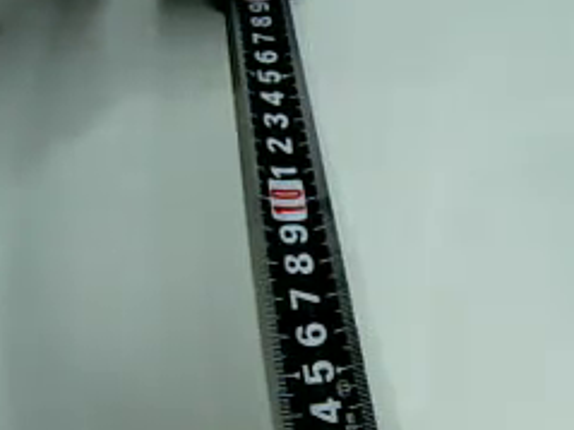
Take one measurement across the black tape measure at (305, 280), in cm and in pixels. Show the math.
Actual span ≈ 2.2 cm
Edge pixels: (259, 290), (344, 273)
Span in the image = sqrt((344 - 259)^2 + (290 - 273)^2) = 87 px
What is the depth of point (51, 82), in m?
0.17
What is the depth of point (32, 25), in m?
0.18
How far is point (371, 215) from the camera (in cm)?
15.3
